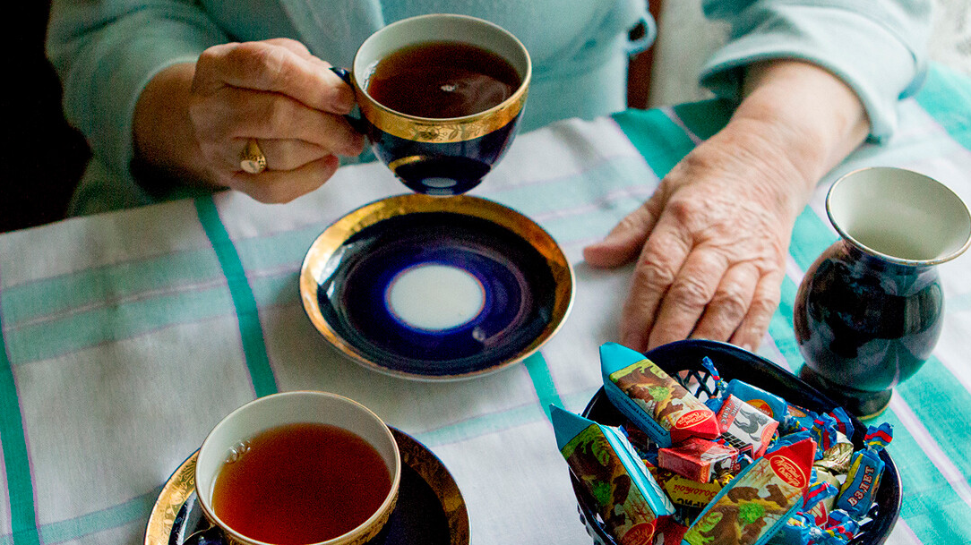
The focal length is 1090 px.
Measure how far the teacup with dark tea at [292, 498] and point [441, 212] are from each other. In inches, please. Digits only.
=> 9.2
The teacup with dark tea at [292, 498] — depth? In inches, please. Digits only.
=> 18.9
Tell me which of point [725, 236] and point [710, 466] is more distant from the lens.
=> point [725, 236]
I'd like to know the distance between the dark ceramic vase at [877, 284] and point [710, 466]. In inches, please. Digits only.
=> 5.3
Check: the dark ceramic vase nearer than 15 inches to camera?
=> No.
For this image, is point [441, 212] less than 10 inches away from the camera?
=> No.
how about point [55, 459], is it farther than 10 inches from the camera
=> Yes.
